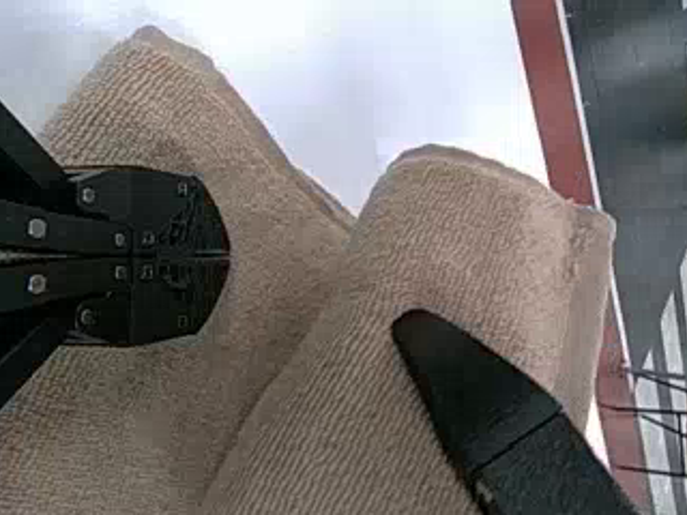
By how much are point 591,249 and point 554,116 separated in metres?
2.615

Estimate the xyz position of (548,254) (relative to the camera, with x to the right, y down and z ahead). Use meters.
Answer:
(0.075, -0.001, 0.165)

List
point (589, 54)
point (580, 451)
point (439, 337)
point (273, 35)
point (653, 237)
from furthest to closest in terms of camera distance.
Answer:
point (653, 237) → point (589, 54) → point (273, 35) → point (439, 337) → point (580, 451)

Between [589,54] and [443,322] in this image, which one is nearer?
[443,322]

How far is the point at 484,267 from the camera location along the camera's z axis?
6.06 inches

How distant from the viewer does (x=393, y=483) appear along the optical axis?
0.420 feet

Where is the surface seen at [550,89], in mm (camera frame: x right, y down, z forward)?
(1114, -908, 2397)

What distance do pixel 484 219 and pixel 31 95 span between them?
0.573 feet

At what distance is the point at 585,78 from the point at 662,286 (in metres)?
2.236

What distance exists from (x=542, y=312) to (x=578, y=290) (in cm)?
2.6

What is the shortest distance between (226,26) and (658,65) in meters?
5.051

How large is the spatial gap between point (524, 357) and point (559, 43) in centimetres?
290.2

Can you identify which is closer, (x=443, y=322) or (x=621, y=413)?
(x=443, y=322)

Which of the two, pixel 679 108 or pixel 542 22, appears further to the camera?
pixel 679 108

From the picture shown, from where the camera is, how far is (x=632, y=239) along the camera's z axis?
337.2 centimetres

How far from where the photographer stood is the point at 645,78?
145.42 inches

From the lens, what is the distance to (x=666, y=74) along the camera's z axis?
4.192m

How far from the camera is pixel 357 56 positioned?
29.6 cm

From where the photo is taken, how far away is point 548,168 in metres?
2.368

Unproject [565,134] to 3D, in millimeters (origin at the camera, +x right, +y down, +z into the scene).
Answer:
(1269, -706, 2542)

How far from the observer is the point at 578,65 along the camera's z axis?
2691 mm

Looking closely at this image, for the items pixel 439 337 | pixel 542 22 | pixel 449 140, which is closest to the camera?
pixel 439 337

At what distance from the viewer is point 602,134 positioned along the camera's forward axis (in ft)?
9.682
